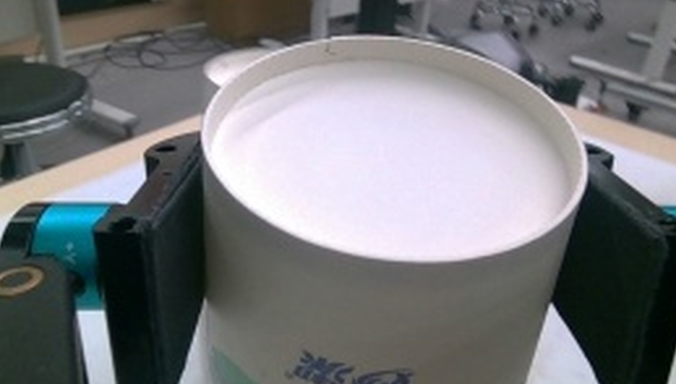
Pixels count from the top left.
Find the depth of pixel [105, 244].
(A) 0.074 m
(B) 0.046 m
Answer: A
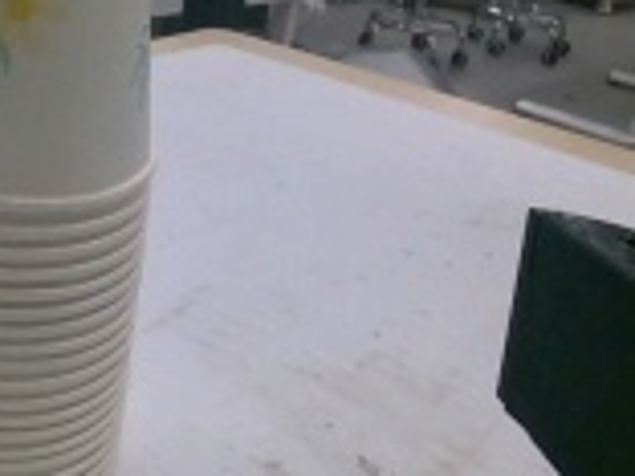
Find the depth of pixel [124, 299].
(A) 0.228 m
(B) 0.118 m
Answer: A
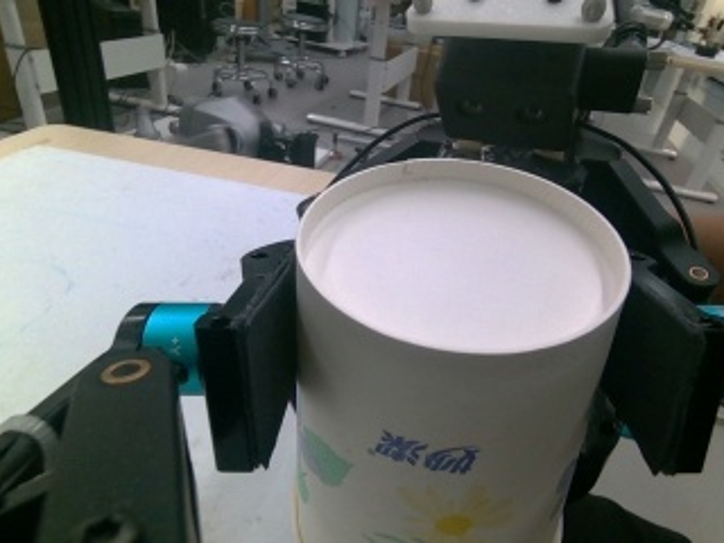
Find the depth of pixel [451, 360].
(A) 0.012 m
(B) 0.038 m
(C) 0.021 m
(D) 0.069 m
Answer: D
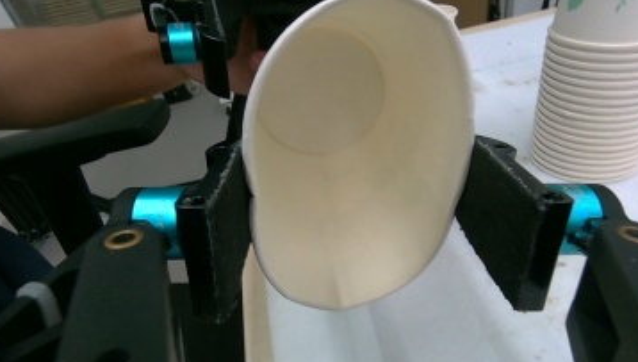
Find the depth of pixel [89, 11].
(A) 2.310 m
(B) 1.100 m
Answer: A
